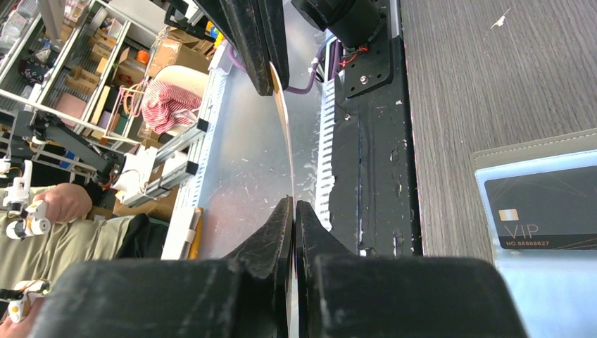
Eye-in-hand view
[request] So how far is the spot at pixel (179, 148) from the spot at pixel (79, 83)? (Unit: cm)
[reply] 373.2 centimetres
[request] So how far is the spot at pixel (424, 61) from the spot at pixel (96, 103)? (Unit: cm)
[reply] 415.9 centimetres
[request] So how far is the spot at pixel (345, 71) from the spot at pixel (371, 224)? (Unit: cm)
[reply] 22.7 centimetres
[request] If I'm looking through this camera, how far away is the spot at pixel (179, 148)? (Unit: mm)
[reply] 828 millimetres
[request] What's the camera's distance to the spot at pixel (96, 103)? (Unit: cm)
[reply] 356.8 centimetres
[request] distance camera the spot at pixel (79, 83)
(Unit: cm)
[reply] 359.8 centimetres
